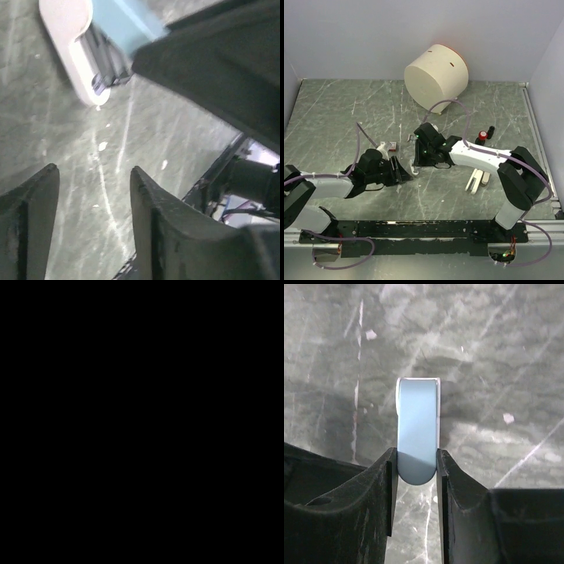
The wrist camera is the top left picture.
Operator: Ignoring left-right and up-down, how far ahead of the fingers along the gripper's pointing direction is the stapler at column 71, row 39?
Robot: 1.4 in along the approach axis.
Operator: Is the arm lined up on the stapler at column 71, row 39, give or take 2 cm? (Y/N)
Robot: N
